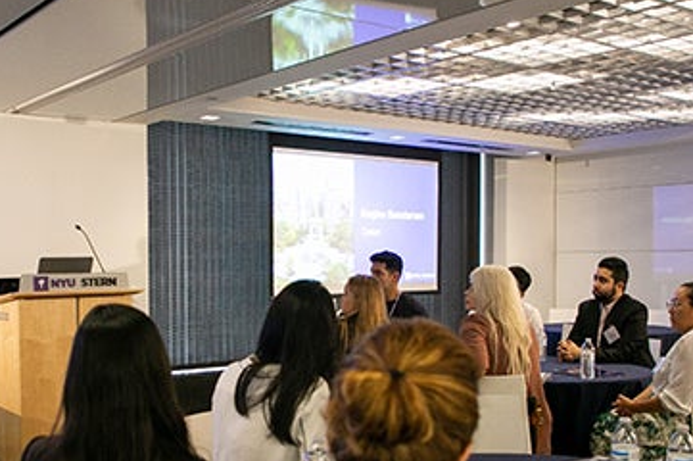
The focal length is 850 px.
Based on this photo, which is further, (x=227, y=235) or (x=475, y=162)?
(x=475, y=162)

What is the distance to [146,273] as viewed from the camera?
7.21 m

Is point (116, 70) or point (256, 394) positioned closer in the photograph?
point (256, 394)

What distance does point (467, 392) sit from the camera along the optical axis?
1172 mm

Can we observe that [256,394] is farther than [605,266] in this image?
No

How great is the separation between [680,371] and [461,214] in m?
5.86

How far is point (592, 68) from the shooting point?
19.9 ft

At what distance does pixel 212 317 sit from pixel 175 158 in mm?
1496

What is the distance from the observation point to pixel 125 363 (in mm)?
1650

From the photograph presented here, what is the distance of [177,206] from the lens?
24.7 feet

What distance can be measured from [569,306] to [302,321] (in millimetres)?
8104

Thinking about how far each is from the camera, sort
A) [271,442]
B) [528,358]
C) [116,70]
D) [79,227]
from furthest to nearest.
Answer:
[79,227]
[116,70]
[528,358]
[271,442]

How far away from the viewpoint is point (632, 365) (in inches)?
218

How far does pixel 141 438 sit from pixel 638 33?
438 centimetres

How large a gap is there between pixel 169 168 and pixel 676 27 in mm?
4252

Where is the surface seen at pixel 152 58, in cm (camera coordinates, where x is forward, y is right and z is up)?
(496, -114, 100)

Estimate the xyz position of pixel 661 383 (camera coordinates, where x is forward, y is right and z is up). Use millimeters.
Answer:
(4262, 1543, -757)

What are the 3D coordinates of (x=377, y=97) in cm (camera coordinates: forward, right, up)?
(708, 24, 109)

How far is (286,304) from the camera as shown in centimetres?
247

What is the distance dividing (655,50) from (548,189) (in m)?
4.74

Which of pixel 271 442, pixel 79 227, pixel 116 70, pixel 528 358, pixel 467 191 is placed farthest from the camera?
pixel 467 191

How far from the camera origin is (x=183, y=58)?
197 inches

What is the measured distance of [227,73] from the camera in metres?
5.43
